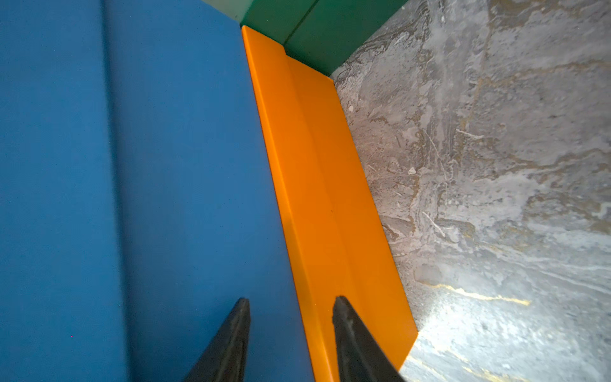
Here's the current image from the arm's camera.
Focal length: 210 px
Query: How far back from the lens is pixel (414, 83) in centimetres?
Result: 18.4 centimeters.
Query: Pixel (546, 354) is how far from the camera in centimetres?
Result: 13.6 centimeters.
Query: From this vantage point, how far off is pixel (139, 213) in centimetres?
Result: 8.5 centimeters.
Query: I'd like to know the distance between pixel (546, 354) and pixel (477, 325). [centimetres]
Result: 3.3 centimeters.
Query: distance camera pixel (259, 136)
[centimetres]
Result: 14.1 centimeters.
Query: Quick one: depth of pixel (429, 332) in centimetres?
Result: 18.2 centimeters.
Query: Say the depth of pixel (378, 47). [centimetres]
Result: 20.5 centimeters.
